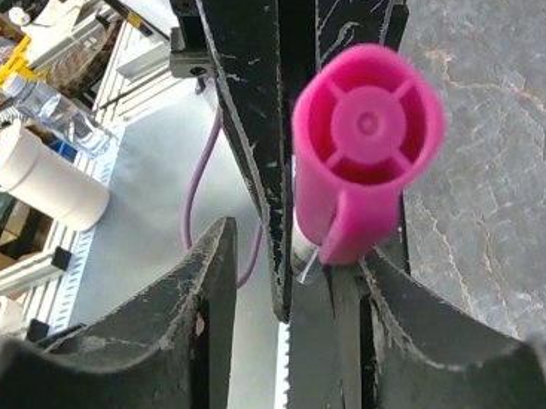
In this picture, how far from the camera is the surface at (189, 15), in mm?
174 mm
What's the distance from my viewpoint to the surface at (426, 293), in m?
0.097 m
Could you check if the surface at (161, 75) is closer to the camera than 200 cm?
yes
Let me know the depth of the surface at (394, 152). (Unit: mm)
62 mm
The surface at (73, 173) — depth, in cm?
80.6 cm
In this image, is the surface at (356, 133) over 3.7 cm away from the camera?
yes
